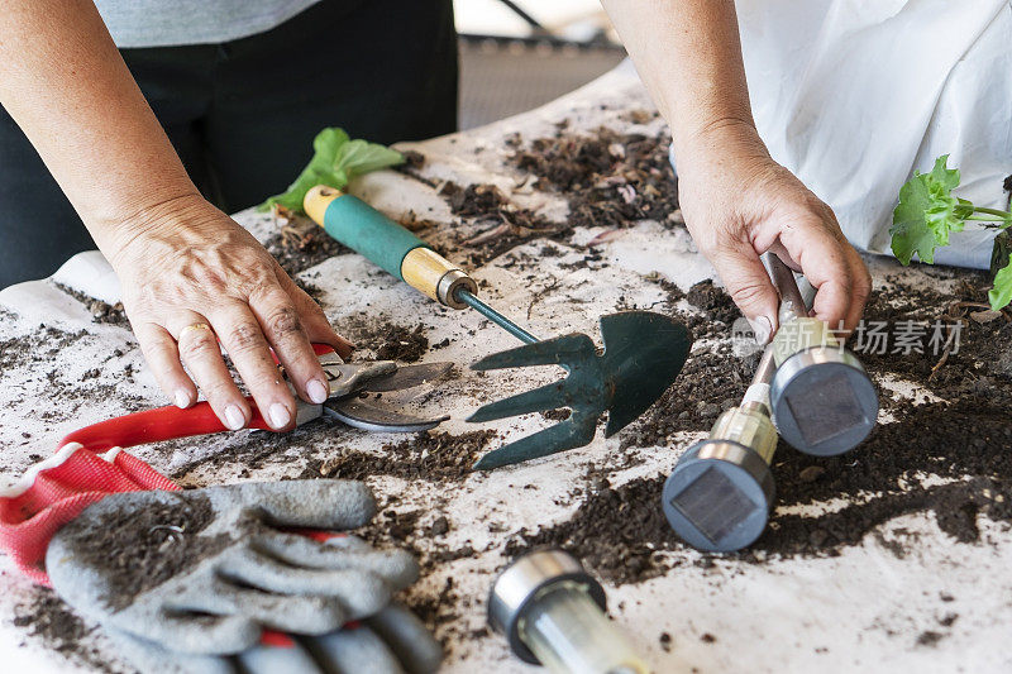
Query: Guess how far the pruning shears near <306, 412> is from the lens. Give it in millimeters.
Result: I'd estimate 699 mm.
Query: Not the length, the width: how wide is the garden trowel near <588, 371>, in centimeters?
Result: 7.2 cm wide.
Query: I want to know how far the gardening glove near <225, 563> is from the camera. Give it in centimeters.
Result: It's about 58.9 cm away.
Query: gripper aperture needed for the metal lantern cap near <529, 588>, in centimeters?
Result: Roughly 4.4 cm.
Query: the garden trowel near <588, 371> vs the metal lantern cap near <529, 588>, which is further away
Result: The garden trowel is farther.
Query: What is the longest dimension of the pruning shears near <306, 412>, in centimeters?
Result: Roughly 20.4 cm at its longest.
